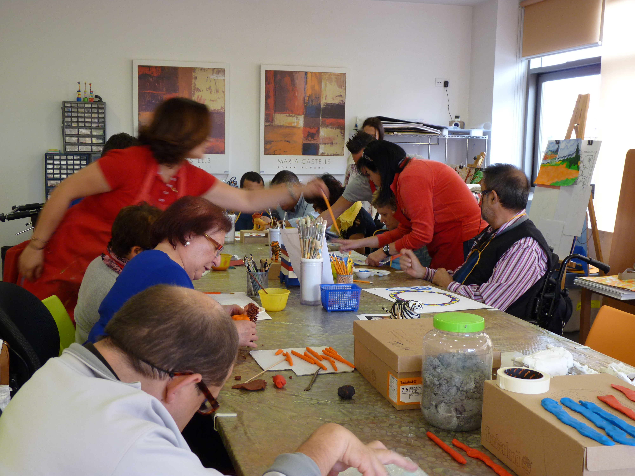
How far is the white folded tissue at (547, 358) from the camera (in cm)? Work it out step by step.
Edge pixels: (515, 357), (566, 373)
Actual size: about 11.9 cm
Size in the image = sqrt((566 - 515)^2 + (373 - 357)^2) = 53 px
Focal length: about 530 px
Distance = focal length * actual size / size in the image = 530 * 11.9 / 53 = 119.0 cm
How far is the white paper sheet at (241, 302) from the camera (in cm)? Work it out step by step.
Edge pixels: (206, 292), (271, 319)
Actual size: about 27.5 cm
Size in the image = sqrt((271 - 206)^2 + (319 - 292)^2) = 70 px
Distance = focal length * actual size / size in the image = 530 * 27.5 / 70 = 208.2 cm
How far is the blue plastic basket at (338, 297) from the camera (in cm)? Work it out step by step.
Edge pixels: (320, 297), (359, 297)
Actual size: about 14.0 cm
Size in the image = 359 - 320 = 39 px
Distance = focal length * actual size / size in the image = 530 * 14.0 / 39 = 190.3 cm
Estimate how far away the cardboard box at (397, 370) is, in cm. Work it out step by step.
Edge pixels: (398, 319), (398, 410)
Actual size: about 20.1 cm
Size in the image = 410 - 319 = 91 px
Distance = focal length * actual size / size in the image = 530 * 20.1 / 91 = 117.1 cm
